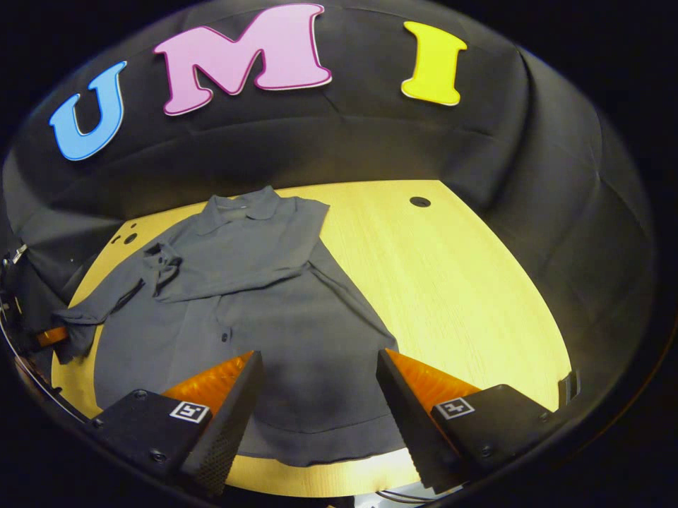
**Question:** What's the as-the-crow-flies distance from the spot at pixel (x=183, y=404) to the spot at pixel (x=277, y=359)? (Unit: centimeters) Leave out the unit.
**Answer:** 20.6

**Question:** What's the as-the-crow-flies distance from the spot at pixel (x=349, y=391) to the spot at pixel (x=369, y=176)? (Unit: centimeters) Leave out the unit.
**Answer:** 59.5

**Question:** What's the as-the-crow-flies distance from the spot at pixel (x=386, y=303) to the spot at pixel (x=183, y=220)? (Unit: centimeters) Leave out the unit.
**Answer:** 53.6

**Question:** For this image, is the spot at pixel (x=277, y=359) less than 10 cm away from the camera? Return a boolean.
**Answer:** false

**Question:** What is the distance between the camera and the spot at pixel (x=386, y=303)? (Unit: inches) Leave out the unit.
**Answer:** 12.6

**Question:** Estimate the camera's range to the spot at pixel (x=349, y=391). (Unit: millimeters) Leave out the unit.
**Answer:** 216

